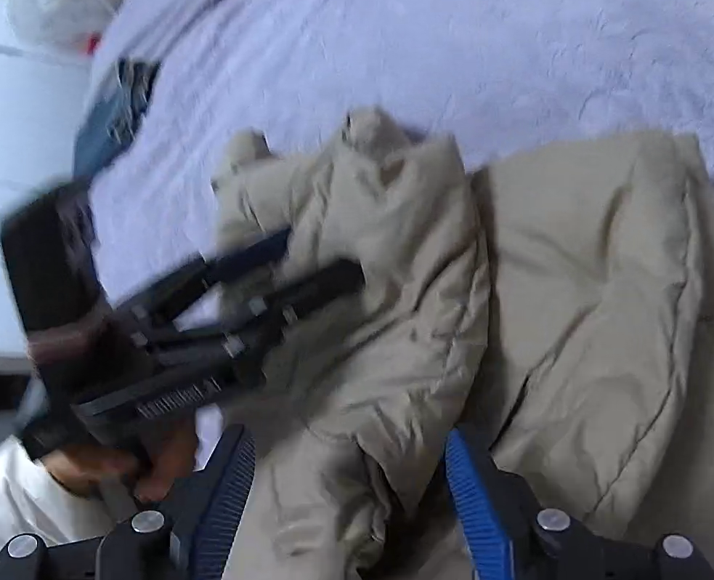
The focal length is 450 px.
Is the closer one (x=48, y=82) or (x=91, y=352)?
(x=91, y=352)

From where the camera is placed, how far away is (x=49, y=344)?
0.172 meters

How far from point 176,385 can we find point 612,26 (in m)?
0.355

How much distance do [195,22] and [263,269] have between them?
75.3 centimetres

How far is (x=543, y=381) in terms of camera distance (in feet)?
0.604

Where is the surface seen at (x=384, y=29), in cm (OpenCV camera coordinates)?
(2.8, -25.9, 38.8)

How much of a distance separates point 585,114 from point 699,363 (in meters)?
0.177

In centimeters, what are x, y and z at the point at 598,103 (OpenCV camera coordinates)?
(16.2, -12.8, 25.1)

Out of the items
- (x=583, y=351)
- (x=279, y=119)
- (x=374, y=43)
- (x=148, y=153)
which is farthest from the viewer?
(x=148, y=153)

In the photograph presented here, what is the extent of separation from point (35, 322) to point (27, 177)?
213.9cm

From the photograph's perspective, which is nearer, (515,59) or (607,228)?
(607,228)

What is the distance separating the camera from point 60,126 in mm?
1815

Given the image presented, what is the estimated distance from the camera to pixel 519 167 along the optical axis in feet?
0.719

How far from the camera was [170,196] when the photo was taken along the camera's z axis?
644 mm

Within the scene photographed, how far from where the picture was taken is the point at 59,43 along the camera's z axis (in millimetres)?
1631

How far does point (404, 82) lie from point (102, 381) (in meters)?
0.333

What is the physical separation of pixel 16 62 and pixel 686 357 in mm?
2674

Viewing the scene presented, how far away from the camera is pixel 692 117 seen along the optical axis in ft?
0.663

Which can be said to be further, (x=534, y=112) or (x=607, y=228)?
(x=534, y=112)

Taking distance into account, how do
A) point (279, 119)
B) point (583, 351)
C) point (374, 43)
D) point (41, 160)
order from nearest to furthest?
1. point (583, 351)
2. point (374, 43)
3. point (279, 119)
4. point (41, 160)

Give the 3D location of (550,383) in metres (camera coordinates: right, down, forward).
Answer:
(0.086, 0.040, 0.181)

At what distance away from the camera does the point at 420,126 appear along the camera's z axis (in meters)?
0.349

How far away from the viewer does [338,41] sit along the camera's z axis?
0.433 meters
